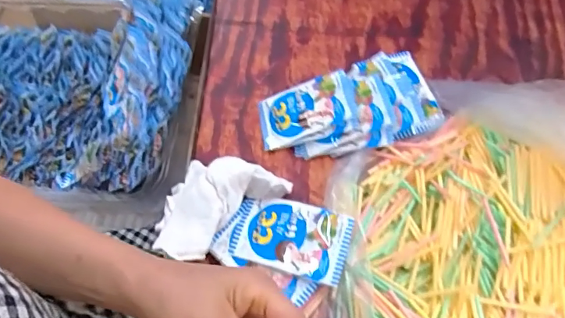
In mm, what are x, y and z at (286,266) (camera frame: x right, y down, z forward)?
(4, 96, 393)

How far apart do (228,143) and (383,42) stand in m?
0.236

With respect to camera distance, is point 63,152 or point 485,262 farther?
point 63,152

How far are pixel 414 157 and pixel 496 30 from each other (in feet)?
0.802

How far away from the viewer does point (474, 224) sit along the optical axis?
39.5 cm

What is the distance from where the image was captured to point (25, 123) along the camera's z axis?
0.655m

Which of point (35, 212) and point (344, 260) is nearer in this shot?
point (35, 212)

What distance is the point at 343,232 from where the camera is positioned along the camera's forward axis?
0.413 metres

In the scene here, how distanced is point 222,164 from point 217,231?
66mm

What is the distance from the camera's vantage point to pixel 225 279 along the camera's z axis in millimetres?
298

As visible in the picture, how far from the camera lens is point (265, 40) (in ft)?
1.826

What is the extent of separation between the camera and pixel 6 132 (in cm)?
64.3

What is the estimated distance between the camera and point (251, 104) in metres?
0.502

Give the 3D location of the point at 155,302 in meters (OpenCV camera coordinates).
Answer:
(-0.084, 0.096, 0.292)

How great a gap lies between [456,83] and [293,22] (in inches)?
8.68

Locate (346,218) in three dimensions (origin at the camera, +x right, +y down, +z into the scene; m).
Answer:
(0.061, 0.056, 0.417)

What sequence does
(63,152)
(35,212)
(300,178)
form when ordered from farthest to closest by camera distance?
1. (63,152)
2. (300,178)
3. (35,212)

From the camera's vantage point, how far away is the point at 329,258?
0.401 meters

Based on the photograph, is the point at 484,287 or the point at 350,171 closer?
the point at 484,287

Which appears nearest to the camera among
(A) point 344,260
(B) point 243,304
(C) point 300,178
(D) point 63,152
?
(B) point 243,304

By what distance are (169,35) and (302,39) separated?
0.634 ft

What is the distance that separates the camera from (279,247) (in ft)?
1.313

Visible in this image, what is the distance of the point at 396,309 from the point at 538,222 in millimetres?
145
